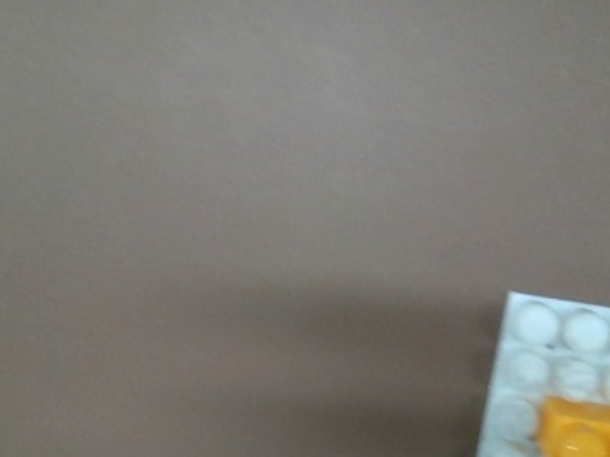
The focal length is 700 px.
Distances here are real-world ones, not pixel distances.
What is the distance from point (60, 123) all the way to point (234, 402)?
221 millimetres

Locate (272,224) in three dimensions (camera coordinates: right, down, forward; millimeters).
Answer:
(-21, -2, 463)

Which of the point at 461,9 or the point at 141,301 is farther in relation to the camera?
the point at 141,301

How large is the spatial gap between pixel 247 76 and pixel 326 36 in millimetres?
57

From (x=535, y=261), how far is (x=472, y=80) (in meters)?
0.124

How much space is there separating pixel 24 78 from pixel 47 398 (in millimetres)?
220

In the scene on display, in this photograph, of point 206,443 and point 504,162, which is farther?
point 206,443

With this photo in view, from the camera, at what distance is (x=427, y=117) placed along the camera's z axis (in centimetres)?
45.0

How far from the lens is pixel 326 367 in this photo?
0.468 metres

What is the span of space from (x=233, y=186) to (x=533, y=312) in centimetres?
21.0

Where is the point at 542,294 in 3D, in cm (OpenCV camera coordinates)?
(15.5, 4.3, 45.3)

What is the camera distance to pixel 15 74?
47.0cm

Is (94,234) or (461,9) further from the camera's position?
(94,234)

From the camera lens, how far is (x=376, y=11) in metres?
0.448

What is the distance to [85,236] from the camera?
1.555 ft

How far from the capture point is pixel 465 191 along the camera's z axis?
0.452 m

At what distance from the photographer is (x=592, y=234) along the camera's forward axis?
447mm

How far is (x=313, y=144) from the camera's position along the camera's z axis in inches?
18.00

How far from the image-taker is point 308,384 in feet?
1.539

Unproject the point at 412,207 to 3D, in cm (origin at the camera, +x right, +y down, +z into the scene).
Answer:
(7.0, -1.3, 45.5)
